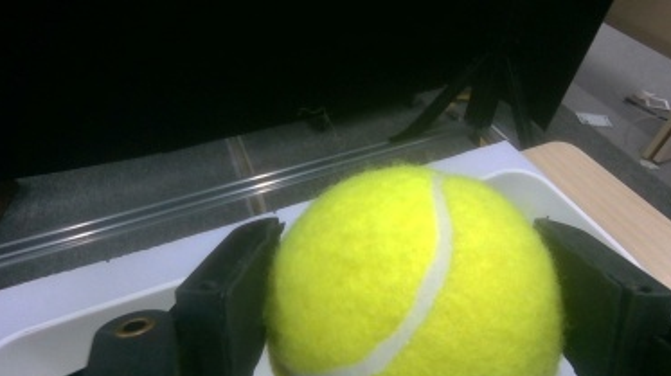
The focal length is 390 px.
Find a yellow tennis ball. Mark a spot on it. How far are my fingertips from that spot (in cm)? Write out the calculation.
Where the fingertips would meet: pixel (400, 238), depth ~ 11.2 cm
Yellow tennis ball: pixel (414, 303), depth ~ 6.9 cm
Forward = object depth - fingertip depth = 6.9 - 11.2 = -4.3 cm
Right of the fingertips ~ -0.1 cm
Down from the fingertips ~ 0.9 cm
Total distance = sqrt(forward**2 + right**2 + down**2) = sqrt((-4.3)**2 + (-0.1)**2 + 0.9**2) = 4.4 cm
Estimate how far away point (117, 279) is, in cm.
27.3
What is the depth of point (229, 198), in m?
1.212
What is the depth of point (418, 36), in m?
1.314
